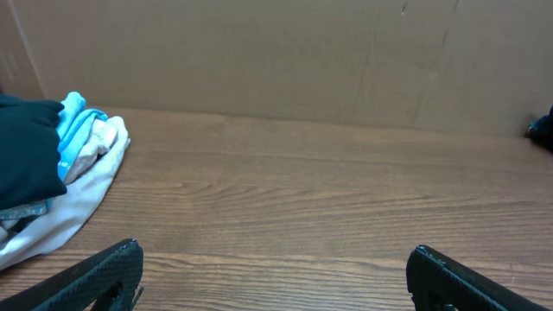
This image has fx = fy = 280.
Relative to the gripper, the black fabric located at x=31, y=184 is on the left.
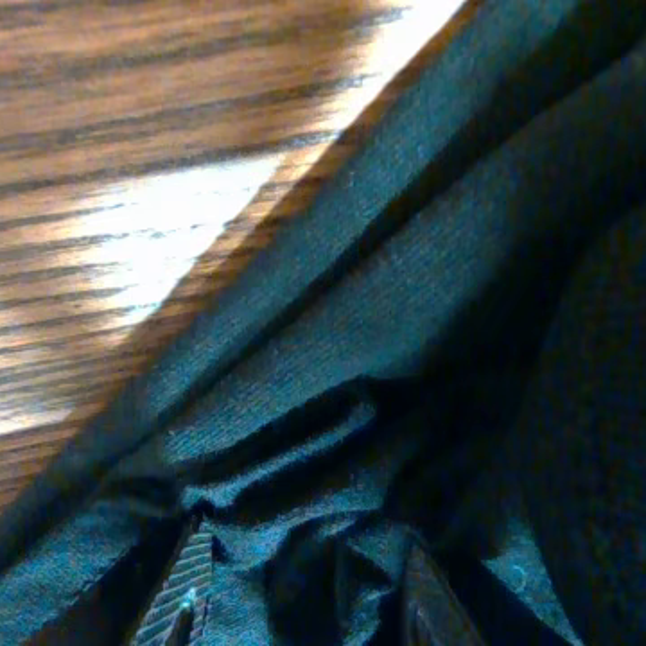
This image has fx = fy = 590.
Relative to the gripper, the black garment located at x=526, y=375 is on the right.
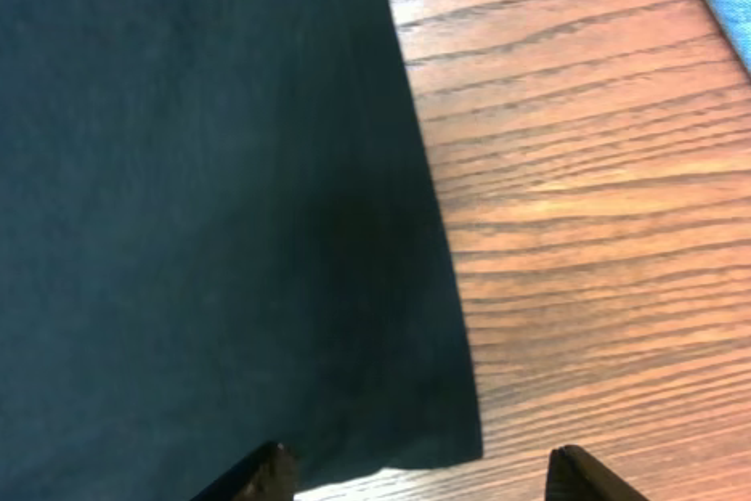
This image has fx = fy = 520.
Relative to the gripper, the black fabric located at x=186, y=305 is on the left.
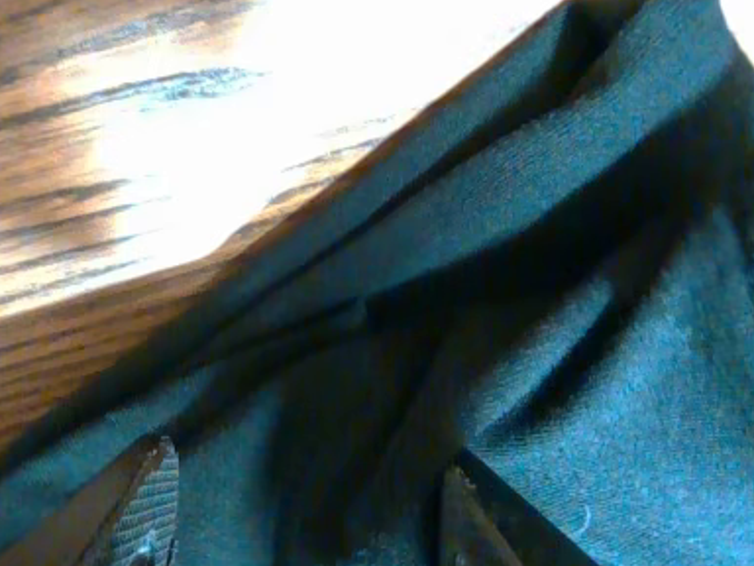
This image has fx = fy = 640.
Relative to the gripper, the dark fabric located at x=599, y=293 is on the right.
